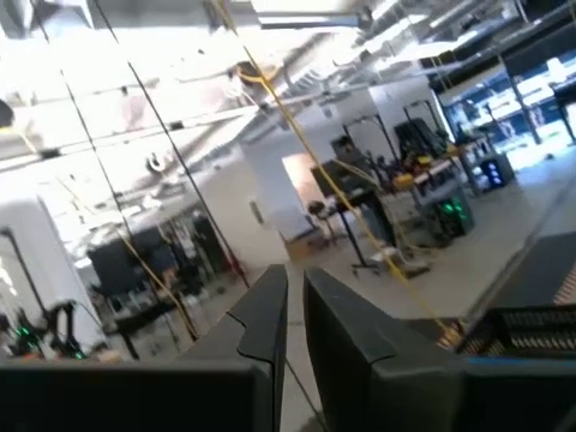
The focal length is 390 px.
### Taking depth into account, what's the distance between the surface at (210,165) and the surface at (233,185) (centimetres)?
approximately 46 centimetres

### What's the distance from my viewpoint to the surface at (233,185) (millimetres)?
approximately 5937 millimetres

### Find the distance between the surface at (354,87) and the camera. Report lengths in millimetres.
approximately 5576 millimetres

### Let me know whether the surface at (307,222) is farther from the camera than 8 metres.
no

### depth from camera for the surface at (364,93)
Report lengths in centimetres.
approximately 559 centimetres

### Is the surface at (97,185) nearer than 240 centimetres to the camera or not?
no

